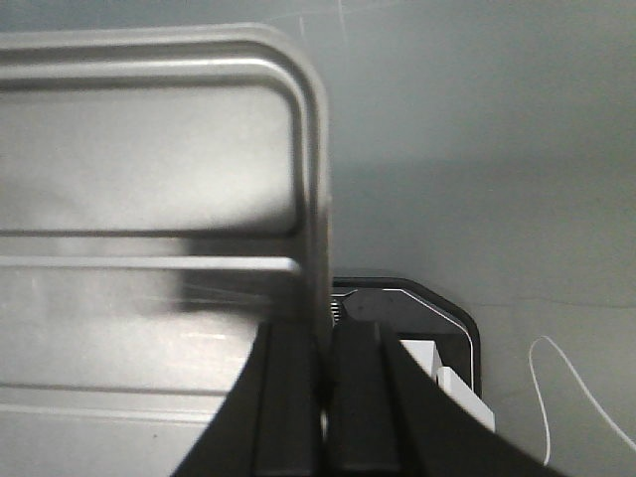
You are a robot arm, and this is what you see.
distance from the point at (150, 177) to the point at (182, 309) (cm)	3.8
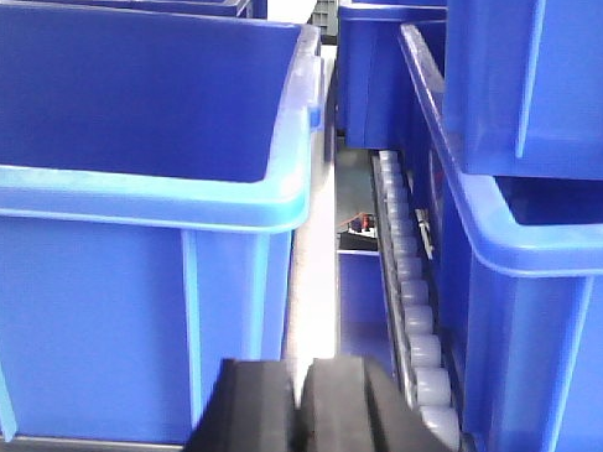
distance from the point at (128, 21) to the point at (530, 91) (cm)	36.9
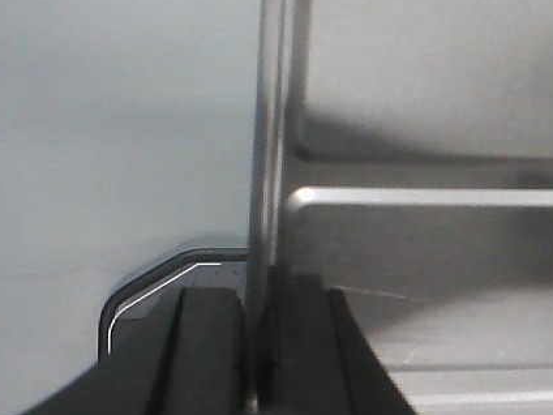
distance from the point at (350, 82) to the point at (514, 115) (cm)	3.7
